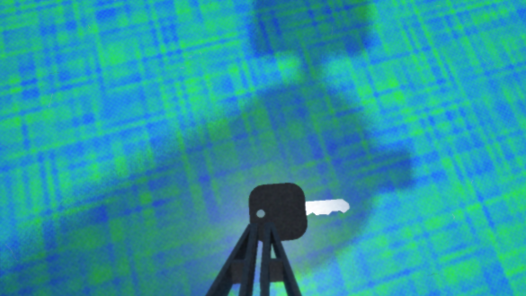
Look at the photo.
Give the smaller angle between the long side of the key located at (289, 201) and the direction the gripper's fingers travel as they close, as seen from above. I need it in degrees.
2
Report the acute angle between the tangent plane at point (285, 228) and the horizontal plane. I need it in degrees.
0
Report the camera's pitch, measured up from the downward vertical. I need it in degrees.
15
